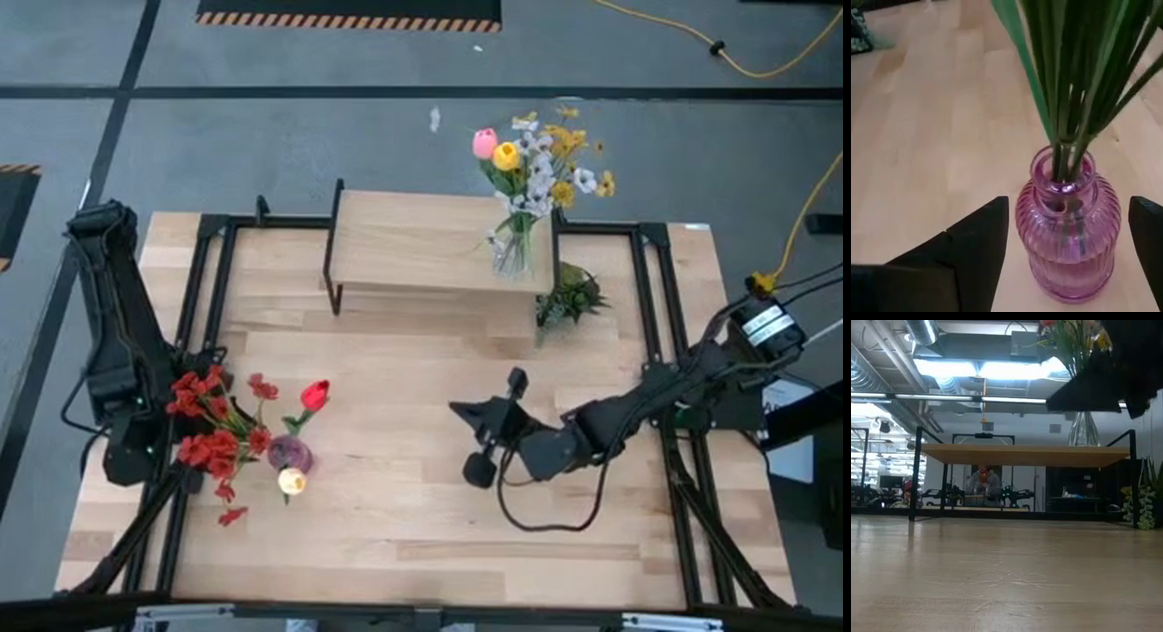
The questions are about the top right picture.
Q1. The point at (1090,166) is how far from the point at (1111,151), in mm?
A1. approx 177 mm

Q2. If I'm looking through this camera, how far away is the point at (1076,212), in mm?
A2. Its depth is about 132 mm.

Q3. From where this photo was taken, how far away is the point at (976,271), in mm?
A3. That's 71 mm.

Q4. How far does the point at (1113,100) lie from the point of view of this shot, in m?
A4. It's 0.080 m away.

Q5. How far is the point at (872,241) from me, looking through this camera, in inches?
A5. The depth is 10.9 in.

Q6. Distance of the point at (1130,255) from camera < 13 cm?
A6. nope

